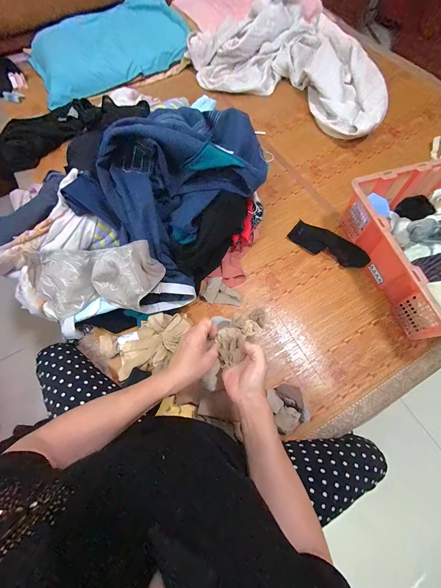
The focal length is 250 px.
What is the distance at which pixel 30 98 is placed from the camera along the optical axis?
1.097 meters

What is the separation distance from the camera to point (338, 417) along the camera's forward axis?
1.967 ft

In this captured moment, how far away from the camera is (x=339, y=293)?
717 mm

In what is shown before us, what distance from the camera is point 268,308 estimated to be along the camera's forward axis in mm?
703

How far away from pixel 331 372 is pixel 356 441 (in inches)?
6.17

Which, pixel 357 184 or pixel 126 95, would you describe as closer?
pixel 357 184

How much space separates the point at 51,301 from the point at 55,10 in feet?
5.036

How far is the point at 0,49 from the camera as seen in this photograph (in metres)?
1.118

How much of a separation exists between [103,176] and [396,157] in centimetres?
100.7

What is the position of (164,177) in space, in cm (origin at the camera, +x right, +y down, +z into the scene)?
(-13.0, -27.0, 56.9)

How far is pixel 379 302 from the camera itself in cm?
69.4

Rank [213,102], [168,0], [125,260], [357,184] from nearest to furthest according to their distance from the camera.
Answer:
[125,260], [357,184], [213,102], [168,0]

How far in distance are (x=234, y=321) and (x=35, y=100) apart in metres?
1.429

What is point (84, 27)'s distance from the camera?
1076 mm

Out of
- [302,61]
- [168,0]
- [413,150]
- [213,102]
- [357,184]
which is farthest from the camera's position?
[168,0]

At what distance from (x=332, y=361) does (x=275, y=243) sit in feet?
1.259

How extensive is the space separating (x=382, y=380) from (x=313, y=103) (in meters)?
1.112

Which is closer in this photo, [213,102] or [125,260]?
[125,260]

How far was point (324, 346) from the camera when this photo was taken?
662mm

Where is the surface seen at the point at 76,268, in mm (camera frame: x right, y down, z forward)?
(-343, -60, 585)

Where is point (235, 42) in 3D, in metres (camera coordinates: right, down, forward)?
(0.062, -1.043, 1.018)

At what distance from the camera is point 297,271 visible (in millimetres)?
745
